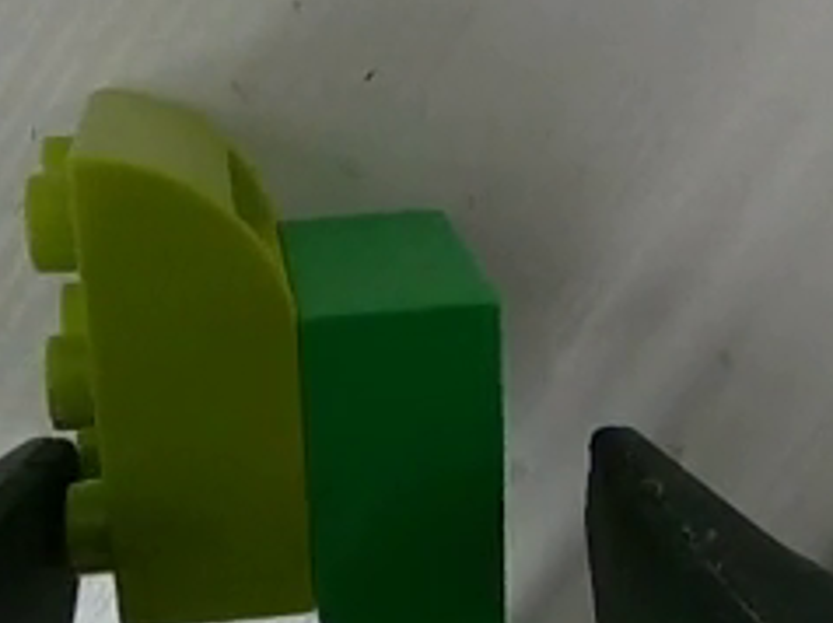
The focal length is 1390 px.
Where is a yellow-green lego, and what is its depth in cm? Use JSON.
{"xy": [176, 344], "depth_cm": 12.1}
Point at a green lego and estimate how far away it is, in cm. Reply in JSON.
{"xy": [393, 295], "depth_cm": 12.7}
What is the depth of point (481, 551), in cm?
12.9
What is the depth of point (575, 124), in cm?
15.7
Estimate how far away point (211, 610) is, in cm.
12.9
